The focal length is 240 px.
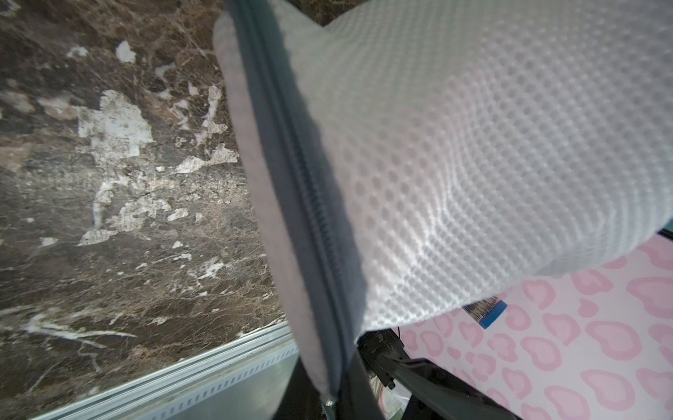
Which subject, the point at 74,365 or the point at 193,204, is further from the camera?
the point at 74,365

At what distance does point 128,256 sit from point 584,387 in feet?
2.71

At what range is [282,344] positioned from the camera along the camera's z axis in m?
0.44

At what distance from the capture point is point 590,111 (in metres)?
0.09

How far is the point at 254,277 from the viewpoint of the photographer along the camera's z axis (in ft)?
0.94

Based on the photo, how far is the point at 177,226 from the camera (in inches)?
7.67

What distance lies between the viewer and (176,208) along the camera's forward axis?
0.610 feet

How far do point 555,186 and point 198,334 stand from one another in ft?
1.15

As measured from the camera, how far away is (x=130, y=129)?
5.63 inches

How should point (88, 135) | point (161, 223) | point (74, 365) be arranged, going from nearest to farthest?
point (88, 135)
point (161, 223)
point (74, 365)

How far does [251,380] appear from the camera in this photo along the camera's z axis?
0.44 metres

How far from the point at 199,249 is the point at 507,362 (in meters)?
0.76

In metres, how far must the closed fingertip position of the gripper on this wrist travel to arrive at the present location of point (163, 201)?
0.16

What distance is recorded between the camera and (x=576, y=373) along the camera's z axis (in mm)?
504

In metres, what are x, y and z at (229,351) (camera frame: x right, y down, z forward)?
(-0.147, 0.199, 0.351)

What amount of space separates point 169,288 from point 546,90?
29.3 centimetres

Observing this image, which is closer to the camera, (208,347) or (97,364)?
(97,364)

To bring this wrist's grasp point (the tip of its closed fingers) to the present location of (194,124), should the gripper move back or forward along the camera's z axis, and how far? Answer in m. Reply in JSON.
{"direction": "forward", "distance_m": 0.066}

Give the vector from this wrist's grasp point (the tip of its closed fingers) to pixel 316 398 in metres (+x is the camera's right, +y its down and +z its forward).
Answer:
(-0.003, -0.003, -0.032)

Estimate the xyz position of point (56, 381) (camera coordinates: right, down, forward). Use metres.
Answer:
(-0.244, 0.145, 0.210)

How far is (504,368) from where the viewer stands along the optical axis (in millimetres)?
597

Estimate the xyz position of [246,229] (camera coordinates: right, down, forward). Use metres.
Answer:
(-0.083, 0.018, 0.239)

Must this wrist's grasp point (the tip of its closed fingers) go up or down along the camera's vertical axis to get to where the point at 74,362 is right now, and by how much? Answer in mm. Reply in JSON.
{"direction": "down", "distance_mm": 79}

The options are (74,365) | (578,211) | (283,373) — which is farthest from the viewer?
(283,373)

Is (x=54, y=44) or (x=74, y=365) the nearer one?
(x=54, y=44)

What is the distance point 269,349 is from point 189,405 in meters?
0.13

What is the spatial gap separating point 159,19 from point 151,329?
0.840 feet
